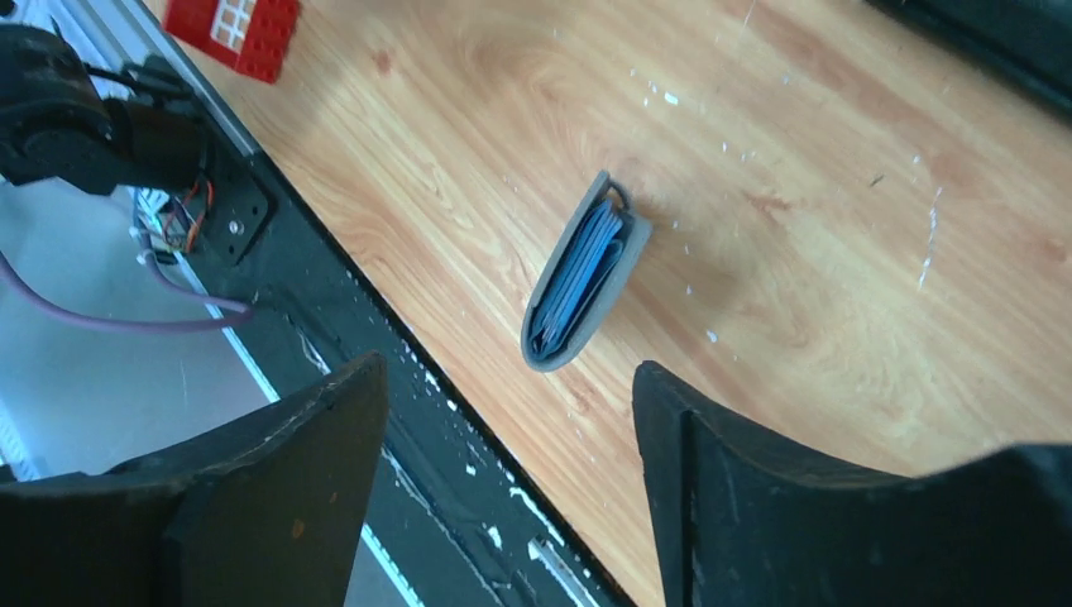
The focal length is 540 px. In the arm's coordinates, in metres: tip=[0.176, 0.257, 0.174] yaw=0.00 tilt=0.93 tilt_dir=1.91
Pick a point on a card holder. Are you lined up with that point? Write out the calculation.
Card holder: at (584, 272)
Where the gripper would land if it went straight down: (643, 327)
Offset right in the image ≈ -0.017 m
Offset up in the image ≈ 0.029 m
Image right, in the arm's axes = (cos(yaw), sin(yaw)) = (cos(0.00), sin(0.00)) = (1.000, 0.000)
Image up, in the arm's axes = (-sin(yaw), cos(yaw)) = (0.000, 1.000)
Move = offset right × image right + offset up × image up = -0.017 × (1.000, 0.000) + 0.029 × (0.000, 1.000) = (-0.017, 0.029) m
Target = tip + move = (0.176, 0.257) + (-0.017, 0.029) = (0.159, 0.286) m
Distance to move = √((-0.017)² + 0.029²) = 0.034 m
Lined up (within 0.02 m)? 0.034 ≥ 0.02, so no
